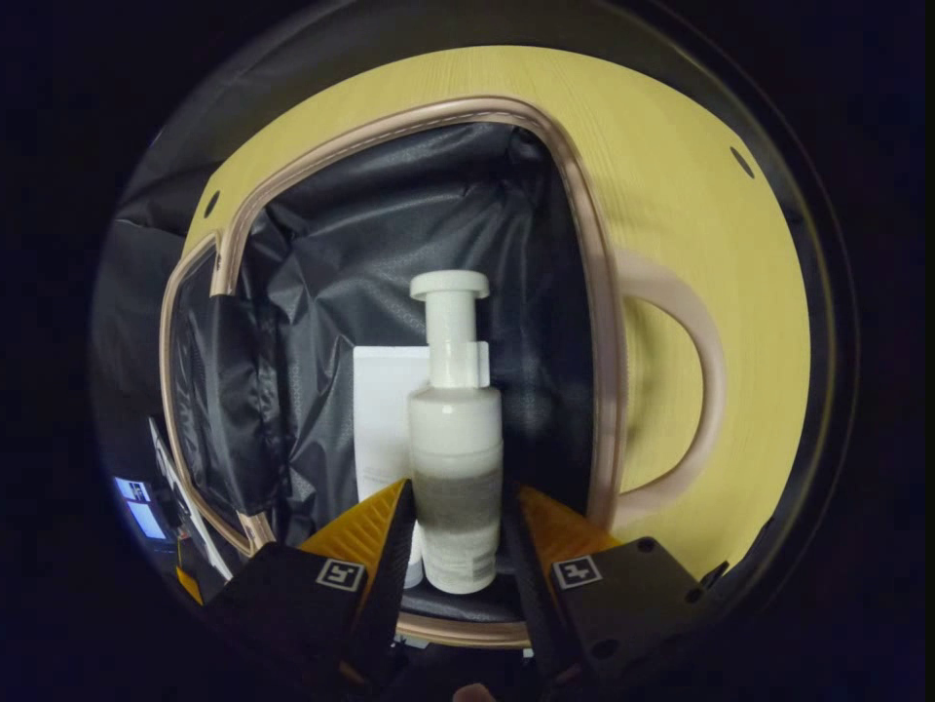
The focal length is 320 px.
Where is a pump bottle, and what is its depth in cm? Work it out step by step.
Location: (454, 429)
Edges: (408, 433), (502, 431)
Size in pixels = sqrt((502 - 408)^2 + (433 - 431)^2) = 94 px
Actual size ≈ 3.4 cm
Distance from the camera = focal length * actual size / size in pixels = 320 * 3.4 / 94 = 11.6 cm
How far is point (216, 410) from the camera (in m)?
0.19
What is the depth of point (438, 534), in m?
0.12
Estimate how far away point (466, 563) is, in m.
0.12
